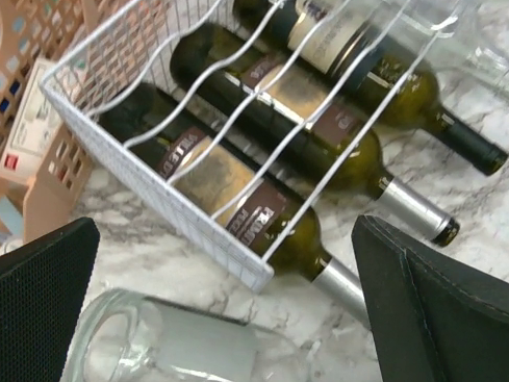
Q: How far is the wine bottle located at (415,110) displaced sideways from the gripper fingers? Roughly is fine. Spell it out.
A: Sixteen centimetres right
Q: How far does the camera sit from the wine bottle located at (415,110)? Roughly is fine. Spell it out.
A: Forty-one centimetres
